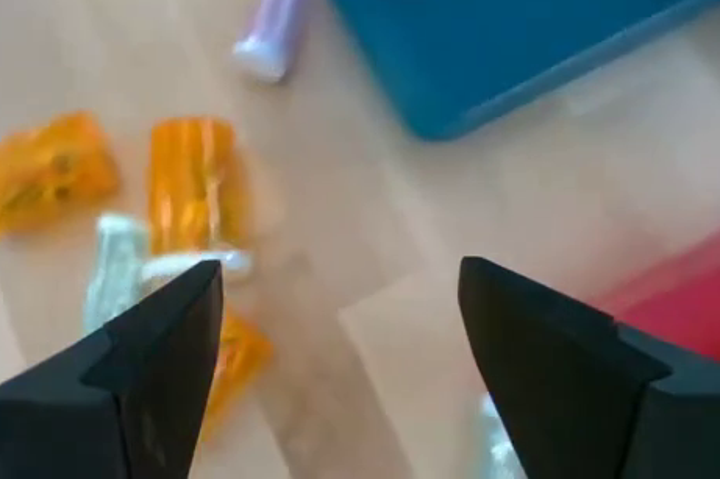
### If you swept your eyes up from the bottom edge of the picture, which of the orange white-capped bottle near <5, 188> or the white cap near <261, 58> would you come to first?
the orange white-capped bottle

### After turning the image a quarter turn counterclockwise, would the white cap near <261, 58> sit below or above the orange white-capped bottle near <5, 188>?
above

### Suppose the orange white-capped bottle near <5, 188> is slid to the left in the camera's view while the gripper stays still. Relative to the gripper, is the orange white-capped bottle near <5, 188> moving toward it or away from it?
away from it

